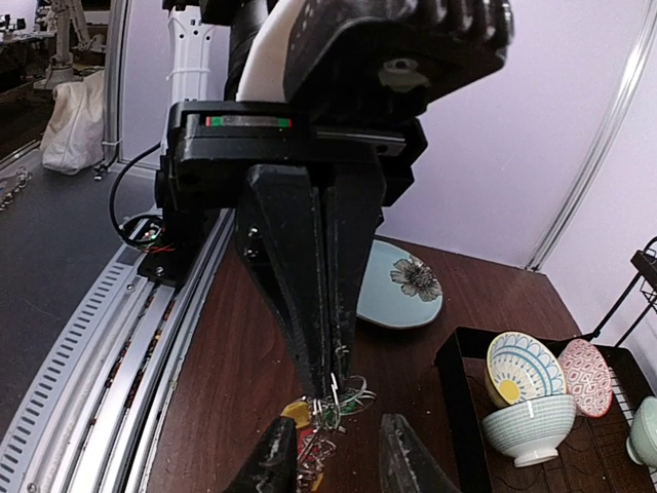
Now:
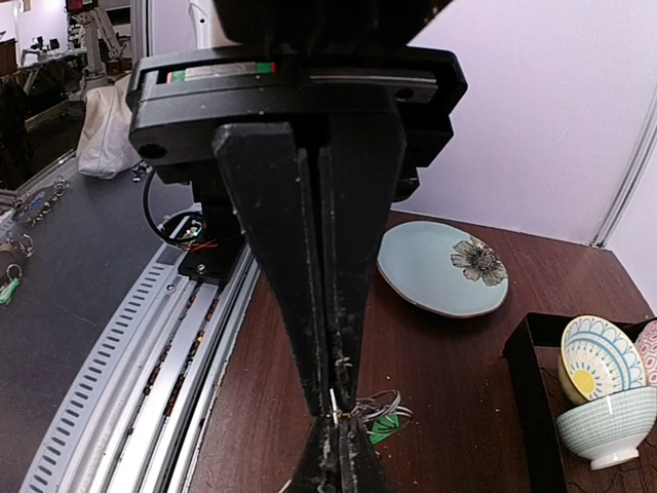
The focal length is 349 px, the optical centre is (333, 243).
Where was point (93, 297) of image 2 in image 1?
[56, 292]
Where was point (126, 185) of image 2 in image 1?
[88, 182]
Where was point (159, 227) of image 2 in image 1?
[120, 228]
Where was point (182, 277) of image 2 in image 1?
[141, 278]
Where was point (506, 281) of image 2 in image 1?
[441, 298]
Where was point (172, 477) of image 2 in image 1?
[133, 464]
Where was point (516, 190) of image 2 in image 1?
[457, 214]
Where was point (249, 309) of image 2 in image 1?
[203, 312]
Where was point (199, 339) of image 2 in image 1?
[157, 337]
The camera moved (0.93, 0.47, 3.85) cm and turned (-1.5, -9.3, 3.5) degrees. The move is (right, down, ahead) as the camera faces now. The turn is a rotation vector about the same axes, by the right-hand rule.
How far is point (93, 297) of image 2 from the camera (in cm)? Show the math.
In image 1: (56, 292)
Lens distortion: too large to triangulate
Depth ≈ 36.3 cm
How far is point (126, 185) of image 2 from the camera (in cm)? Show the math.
In image 1: (88, 182)
Lens distortion: too large to triangulate
Depth ≈ 57.3 cm
